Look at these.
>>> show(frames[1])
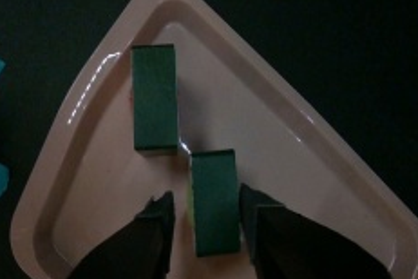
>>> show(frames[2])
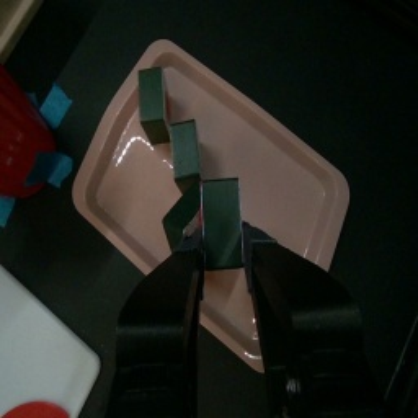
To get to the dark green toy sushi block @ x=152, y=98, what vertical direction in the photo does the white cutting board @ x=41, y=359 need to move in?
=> up
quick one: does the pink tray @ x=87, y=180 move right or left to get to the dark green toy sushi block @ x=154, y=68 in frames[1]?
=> right
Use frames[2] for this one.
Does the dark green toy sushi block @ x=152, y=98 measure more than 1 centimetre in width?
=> yes
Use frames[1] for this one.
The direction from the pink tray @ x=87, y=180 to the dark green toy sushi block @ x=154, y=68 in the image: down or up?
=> up
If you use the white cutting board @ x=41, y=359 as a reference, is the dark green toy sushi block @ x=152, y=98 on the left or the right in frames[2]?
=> right
